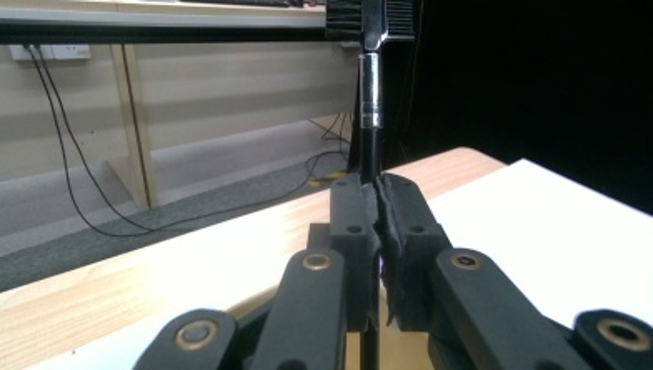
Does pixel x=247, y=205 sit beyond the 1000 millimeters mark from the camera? yes
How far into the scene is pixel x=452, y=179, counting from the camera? 521 millimeters or so.
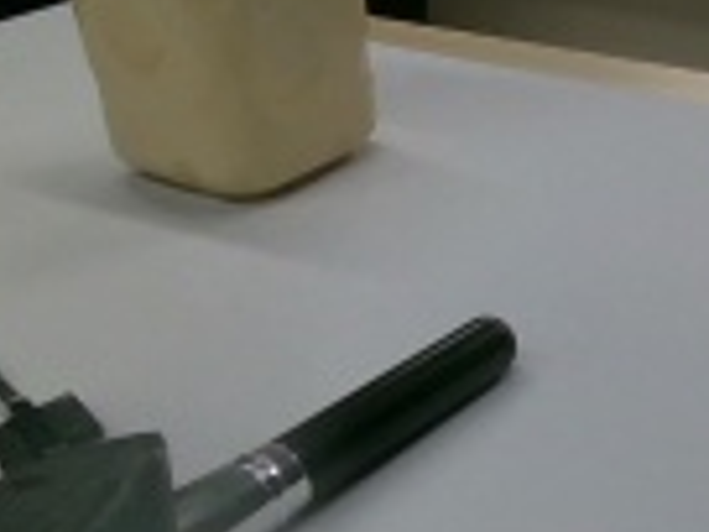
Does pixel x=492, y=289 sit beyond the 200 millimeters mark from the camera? yes
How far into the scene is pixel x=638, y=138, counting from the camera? 453 millimeters or so.
